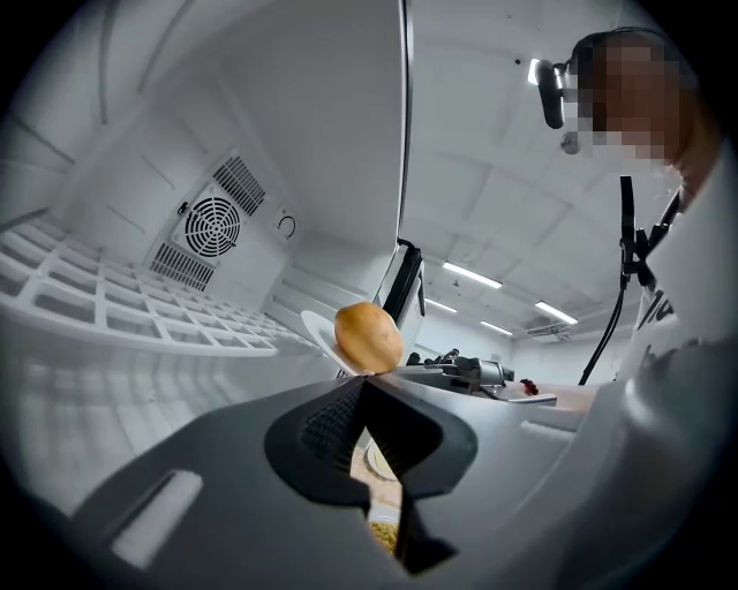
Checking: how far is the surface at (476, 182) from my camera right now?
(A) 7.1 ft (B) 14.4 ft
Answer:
(A)
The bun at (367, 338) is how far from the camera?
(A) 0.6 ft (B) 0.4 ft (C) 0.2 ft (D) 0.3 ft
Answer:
(A)
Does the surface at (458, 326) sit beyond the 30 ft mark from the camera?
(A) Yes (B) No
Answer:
(B)
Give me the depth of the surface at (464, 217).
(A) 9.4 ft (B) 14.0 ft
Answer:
(A)
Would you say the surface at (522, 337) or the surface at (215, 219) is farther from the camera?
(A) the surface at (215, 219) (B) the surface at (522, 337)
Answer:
(B)
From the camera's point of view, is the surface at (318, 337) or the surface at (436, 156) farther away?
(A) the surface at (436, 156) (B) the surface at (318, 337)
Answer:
(A)
